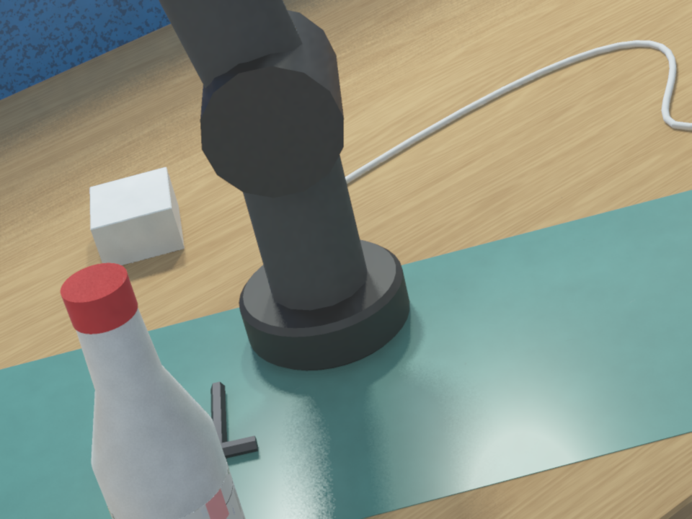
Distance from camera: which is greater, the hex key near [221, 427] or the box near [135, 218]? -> The box
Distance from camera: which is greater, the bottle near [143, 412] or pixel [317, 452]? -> Pixel [317, 452]
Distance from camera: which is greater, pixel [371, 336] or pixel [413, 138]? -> Pixel [413, 138]
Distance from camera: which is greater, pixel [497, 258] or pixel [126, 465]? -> Pixel [497, 258]
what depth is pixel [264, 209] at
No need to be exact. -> 860 millimetres
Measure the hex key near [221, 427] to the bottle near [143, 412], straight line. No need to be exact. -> 248 millimetres
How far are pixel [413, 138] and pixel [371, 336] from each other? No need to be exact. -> 290 millimetres
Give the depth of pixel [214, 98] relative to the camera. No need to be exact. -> 796 millimetres
